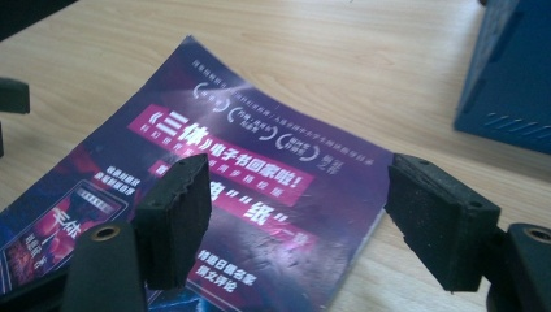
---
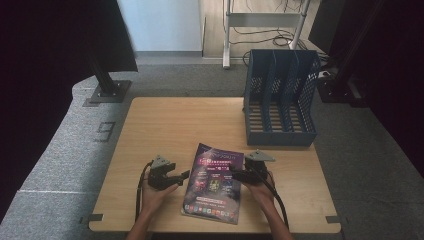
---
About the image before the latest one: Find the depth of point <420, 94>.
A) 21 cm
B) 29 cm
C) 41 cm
A
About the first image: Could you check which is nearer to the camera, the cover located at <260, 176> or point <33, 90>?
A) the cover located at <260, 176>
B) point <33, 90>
A
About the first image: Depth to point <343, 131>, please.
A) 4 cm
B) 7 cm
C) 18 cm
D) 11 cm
C
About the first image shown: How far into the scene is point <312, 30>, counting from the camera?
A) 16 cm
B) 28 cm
B
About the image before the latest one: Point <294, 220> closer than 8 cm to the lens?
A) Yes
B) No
B
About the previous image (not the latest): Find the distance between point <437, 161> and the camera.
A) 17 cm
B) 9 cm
A
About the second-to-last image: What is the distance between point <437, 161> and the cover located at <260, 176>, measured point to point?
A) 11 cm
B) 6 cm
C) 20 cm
A
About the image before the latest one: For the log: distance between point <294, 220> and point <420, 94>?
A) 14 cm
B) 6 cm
A
